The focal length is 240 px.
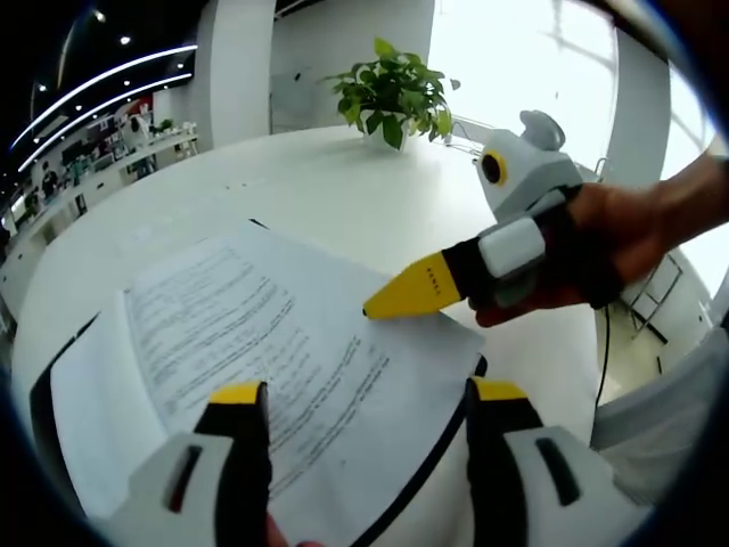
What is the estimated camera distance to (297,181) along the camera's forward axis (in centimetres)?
40.6

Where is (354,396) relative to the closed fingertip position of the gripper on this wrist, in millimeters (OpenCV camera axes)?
(-11, 14, 14)

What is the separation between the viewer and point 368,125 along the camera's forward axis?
573mm

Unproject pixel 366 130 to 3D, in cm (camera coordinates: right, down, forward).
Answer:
(-0.3, -40.2, 58.9)

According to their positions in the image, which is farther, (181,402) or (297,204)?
(297,204)

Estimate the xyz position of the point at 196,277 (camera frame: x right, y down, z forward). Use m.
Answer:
(-0.167, 0.004, 0.192)

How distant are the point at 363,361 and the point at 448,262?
3.26 inches

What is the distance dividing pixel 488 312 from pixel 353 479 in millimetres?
126

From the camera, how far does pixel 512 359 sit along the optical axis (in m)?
0.163

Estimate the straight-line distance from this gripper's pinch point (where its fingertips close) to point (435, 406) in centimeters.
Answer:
4.4

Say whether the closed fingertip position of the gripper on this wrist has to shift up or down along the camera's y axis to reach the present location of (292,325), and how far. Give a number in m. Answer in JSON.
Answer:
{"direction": "up", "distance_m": 0.021}

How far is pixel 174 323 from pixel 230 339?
0.199ft

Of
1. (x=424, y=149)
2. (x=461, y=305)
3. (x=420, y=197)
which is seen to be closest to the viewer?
(x=461, y=305)

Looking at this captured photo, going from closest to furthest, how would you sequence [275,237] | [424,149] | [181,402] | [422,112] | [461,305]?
[181,402], [461,305], [275,237], [422,112], [424,149]

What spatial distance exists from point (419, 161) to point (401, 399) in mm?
630

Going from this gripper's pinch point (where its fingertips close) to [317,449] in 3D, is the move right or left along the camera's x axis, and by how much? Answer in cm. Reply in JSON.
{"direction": "left", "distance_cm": 3.1}

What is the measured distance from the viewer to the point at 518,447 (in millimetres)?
46

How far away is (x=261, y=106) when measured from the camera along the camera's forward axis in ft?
6.807

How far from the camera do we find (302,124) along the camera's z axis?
2.611m

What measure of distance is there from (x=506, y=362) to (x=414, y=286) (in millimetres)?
119

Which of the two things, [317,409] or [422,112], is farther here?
[422,112]

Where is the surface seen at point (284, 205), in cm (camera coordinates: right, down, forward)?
(-12.1, -10.0, 32.7)

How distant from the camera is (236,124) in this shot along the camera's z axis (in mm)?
1971

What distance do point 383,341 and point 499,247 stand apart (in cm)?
9.9

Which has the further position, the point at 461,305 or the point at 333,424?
the point at 461,305

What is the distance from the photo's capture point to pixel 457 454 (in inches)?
4.30

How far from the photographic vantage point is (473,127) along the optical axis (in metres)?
1.679
